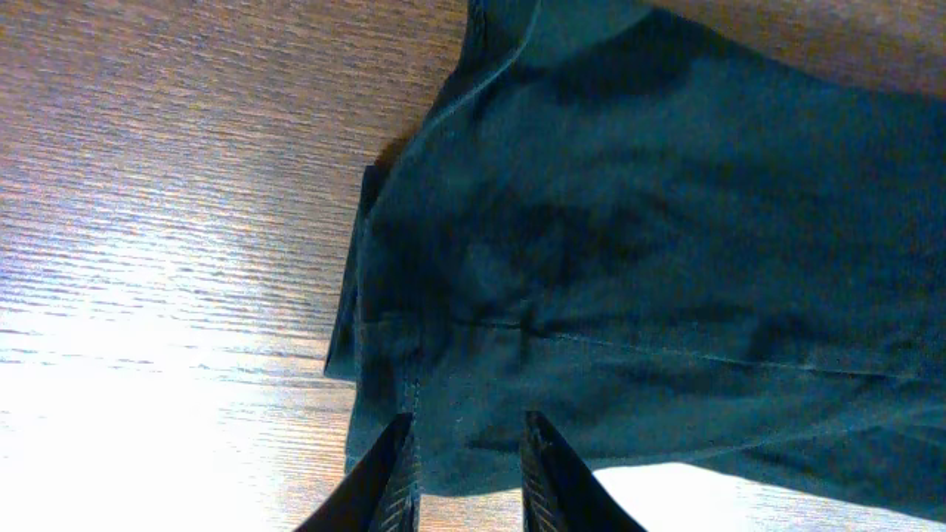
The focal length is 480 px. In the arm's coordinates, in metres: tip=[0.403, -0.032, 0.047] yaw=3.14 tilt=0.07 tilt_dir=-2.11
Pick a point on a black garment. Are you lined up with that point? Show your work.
Black garment: at (648, 256)
Where the gripper would land: (465, 312)
Gap right in the image: about 0.054 m
Gap up in the image: about 0.016 m
Image right, in the arm's axes = (cos(yaw), sin(yaw)) = (cos(3.14), sin(3.14)) = (-1.000, 0.002)
Image up, in the arm's axes = (-sin(yaw), cos(yaw)) = (-0.002, -1.000)
Move = gap right * image right + gap up * image up = 0.054 * (-1.000, 0.002) + 0.016 * (-0.002, -1.000) = (-0.054, -0.016) m
Target = tip + move = (0.403, -0.032) + (-0.054, -0.016) = (0.349, -0.048) m
Length of the move = sqrt((-0.054)^2 + (-0.016)^2) = 0.056 m
Lined up (within 0.02 m)? 0.056 >= 0.02, so no
